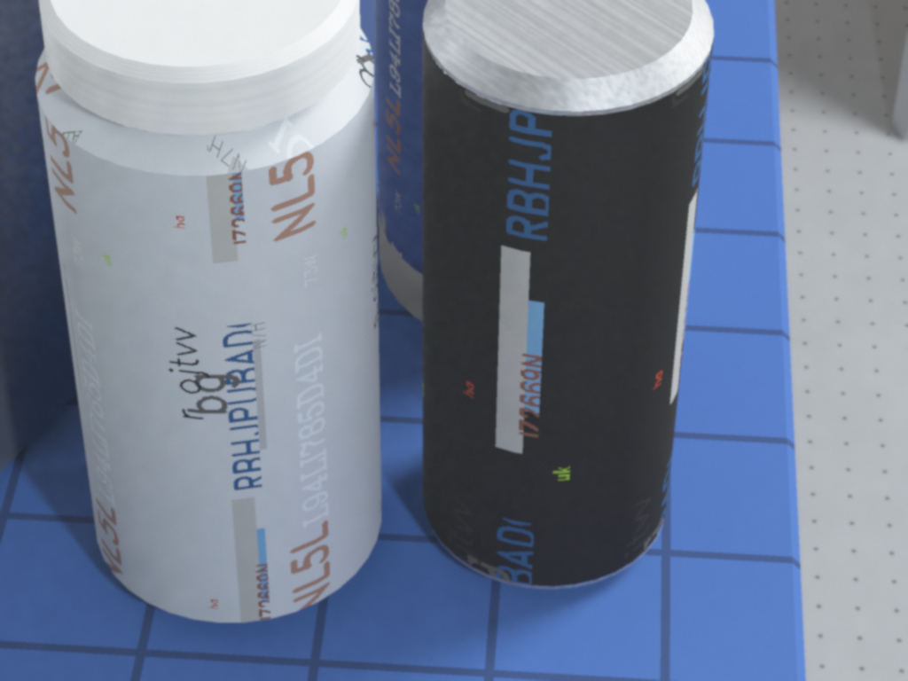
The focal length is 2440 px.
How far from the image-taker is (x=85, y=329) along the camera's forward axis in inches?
18.19

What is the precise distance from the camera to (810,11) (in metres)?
1.723

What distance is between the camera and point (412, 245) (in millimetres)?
564

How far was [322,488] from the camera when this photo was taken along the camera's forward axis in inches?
19.09

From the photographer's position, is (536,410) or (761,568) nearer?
(536,410)

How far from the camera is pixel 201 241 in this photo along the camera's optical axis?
431 millimetres

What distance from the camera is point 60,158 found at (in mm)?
435

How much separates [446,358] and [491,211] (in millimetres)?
46

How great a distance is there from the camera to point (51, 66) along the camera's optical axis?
428mm

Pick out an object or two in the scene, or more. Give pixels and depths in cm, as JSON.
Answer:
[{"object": "can", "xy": [556, 275], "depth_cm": 45.2}]

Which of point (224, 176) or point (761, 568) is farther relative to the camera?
point (761, 568)

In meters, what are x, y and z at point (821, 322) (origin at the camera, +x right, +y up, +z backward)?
(0.224, 0.011, -1.485)

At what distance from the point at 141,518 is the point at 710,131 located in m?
0.214

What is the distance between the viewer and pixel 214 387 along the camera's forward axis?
45.6 cm

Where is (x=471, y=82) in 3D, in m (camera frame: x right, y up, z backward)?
(0.003, 0.045, -0.431)

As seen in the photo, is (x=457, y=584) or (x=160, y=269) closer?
(x=160, y=269)

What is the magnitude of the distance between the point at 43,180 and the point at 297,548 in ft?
0.312

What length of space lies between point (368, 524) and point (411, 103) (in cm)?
9.5
